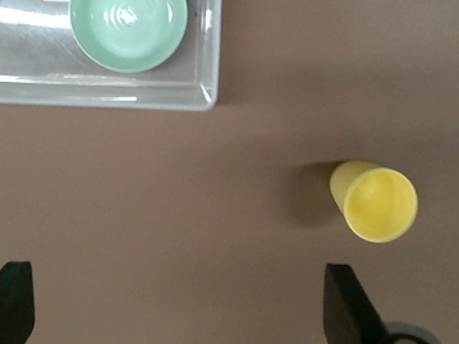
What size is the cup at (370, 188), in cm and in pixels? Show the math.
Real size ~ 9.1 cm
Edge pixels: (355, 160), (398, 237)
Size in the image = sqrt((398 - 355)**2 + (237 - 160)**2) = 88 px
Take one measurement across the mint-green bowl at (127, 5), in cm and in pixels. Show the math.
Real size ~ 12.5 cm
Edge pixels: (69, 12), (187, 12)
Size in the image = 187 - 69 = 118 px
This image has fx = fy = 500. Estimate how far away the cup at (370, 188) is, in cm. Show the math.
Depth = focal length * real size / size in the image = 500 * 9.1 / 88 = 51.7 cm
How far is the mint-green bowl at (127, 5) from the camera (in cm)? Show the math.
Depth = focal length * real size / size in the image = 500 * 12.5 / 118 = 53.0 cm
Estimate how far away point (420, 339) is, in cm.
10.7
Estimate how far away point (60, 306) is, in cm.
58.5
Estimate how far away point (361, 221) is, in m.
0.526
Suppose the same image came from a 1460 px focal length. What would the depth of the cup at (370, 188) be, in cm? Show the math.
Depth = focal length * real size / size in the image = 1460 * 9.1 / 88 = 151.0 cm
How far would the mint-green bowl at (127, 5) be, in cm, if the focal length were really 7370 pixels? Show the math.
Depth = focal length * real size / size in the image = 7370 * 12.5 / 118 = 780.7 cm
